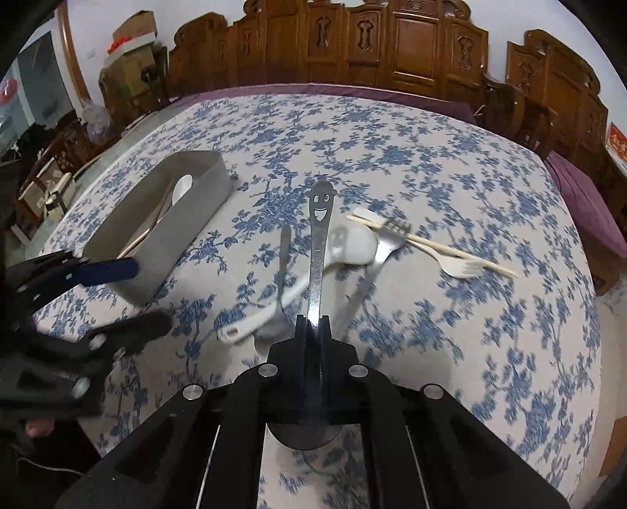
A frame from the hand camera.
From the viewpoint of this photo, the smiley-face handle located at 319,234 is 147mm away.
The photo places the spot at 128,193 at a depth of 248mm.
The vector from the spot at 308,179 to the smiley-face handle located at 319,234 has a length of 175mm.
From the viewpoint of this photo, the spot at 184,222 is 236mm away.
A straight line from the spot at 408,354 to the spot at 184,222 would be 254mm long.
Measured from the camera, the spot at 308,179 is 296mm away.
